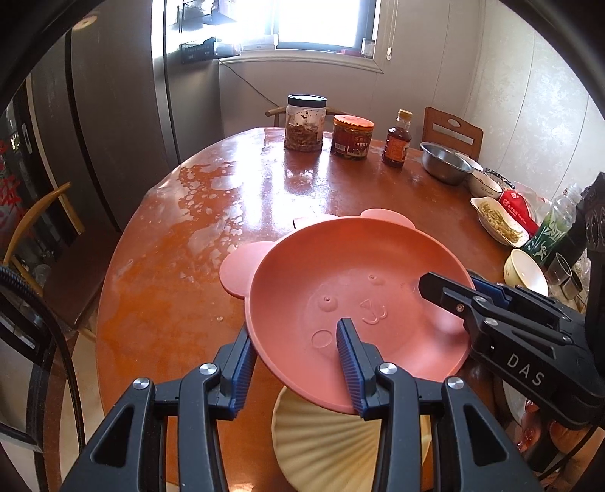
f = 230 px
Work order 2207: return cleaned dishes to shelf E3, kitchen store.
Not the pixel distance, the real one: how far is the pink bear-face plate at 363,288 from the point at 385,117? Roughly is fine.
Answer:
1410 mm
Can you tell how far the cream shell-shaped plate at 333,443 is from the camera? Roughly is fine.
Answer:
159 mm
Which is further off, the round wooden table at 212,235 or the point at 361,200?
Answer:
the point at 361,200
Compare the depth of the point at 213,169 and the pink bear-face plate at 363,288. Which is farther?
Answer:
the point at 213,169
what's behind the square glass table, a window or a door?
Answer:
There's a window behind it, but the table is a rounded wooden one, not square glass.
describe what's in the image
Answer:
A black gripper is at a pink animal-shaped plate above a shiny reddish-brown wooden table, with a cream ridged plate below it and jars, a bottle and bowls of food around the far and right edges.
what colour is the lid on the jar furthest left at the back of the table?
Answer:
The lid is black.
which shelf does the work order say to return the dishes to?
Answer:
The work order says shelf E3.
